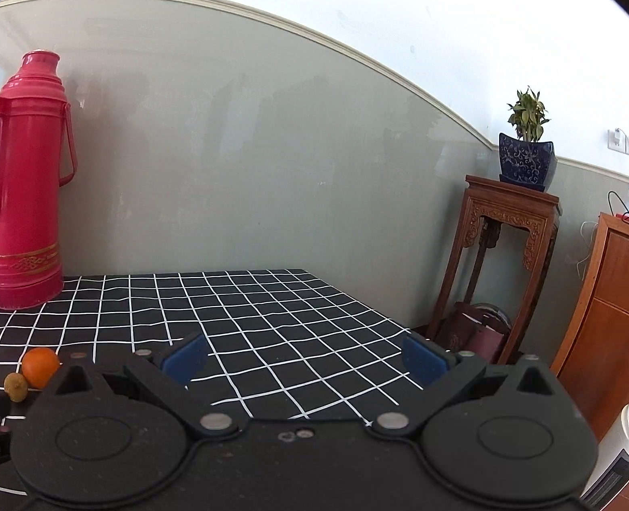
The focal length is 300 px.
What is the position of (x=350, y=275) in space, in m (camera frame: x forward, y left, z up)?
(0.778, -0.095, -0.052)

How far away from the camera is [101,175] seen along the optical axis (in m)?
0.395

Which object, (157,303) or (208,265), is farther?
(208,265)

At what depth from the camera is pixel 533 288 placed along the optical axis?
66.3cm

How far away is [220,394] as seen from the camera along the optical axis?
24.1cm

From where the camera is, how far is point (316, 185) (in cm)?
65.0

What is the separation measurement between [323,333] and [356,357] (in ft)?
0.215

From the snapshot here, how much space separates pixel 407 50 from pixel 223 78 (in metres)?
0.584

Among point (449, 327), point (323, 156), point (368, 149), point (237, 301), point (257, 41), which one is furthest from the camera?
point (449, 327)

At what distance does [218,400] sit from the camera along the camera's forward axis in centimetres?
23.1

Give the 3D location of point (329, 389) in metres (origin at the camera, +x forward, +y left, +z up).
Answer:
(0.278, -0.016, -0.133)

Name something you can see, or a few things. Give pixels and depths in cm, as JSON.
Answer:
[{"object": "carved wooden stand", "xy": [512, 194], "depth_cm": 70.2}, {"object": "potted plant", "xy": [526, 141], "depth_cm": 68.0}]

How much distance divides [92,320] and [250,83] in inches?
19.16

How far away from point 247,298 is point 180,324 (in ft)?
0.444

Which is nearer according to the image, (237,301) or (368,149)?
(237,301)

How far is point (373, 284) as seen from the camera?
839mm

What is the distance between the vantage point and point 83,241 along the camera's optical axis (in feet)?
1.316

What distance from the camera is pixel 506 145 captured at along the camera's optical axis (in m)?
0.743
